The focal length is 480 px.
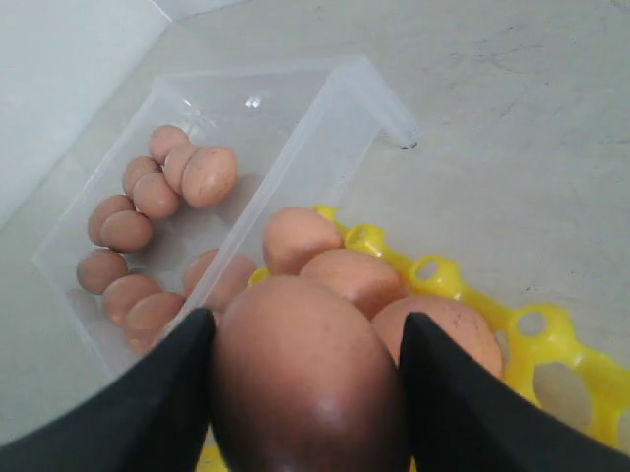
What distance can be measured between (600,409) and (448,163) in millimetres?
166

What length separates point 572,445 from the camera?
6.6cm

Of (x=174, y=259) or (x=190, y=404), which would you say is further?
(x=174, y=259)

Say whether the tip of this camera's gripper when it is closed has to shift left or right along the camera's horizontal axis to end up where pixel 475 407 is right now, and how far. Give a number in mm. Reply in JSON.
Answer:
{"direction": "right", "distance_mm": 26}

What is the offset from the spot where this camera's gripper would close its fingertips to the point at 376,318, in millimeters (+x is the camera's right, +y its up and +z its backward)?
(24, -5, -57)

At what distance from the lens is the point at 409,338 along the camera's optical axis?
0.11m

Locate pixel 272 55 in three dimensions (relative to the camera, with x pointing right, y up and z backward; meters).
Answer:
(-0.048, 0.188, -0.569)

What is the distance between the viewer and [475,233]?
0.26 metres

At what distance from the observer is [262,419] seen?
0.292ft

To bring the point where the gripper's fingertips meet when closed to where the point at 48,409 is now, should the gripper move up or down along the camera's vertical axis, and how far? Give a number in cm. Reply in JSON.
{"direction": "down", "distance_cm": 14.0}

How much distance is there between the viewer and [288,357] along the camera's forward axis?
93 millimetres

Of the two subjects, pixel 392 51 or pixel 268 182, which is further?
pixel 392 51

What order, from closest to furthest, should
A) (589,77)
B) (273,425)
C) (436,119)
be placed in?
(273,425) < (589,77) < (436,119)

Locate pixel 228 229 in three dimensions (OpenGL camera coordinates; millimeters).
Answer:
(-72, -11, -412)

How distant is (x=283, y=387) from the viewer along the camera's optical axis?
0.296ft

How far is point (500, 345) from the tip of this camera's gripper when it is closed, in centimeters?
8.6

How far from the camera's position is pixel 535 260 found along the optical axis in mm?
226

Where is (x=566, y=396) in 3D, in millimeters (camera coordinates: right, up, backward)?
(90, -64, -174)

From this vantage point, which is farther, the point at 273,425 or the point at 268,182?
the point at 268,182

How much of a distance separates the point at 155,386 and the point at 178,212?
1.384 feet

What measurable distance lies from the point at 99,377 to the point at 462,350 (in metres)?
0.39

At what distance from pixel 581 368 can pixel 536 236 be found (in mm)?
84

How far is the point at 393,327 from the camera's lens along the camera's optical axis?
16.9 centimetres

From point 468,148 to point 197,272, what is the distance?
187 mm

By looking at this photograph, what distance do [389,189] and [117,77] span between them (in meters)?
0.81

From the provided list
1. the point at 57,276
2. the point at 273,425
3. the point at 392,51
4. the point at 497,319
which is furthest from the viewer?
the point at 57,276

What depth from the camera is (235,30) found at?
0.71m
